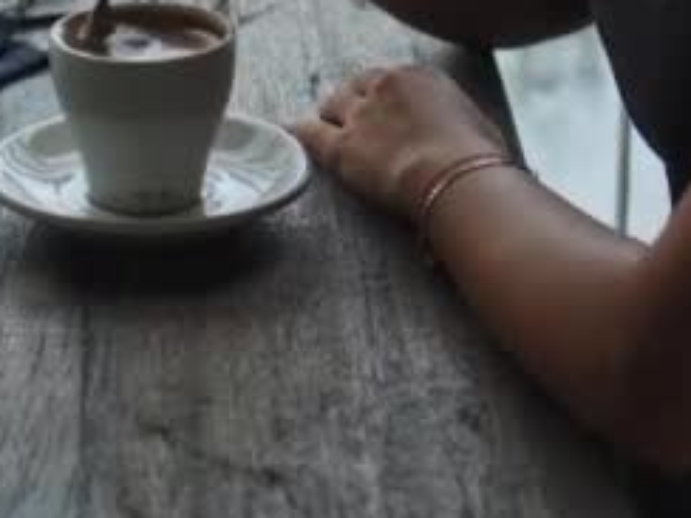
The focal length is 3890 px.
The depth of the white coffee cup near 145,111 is 168 cm.
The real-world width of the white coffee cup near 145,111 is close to 9 cm.
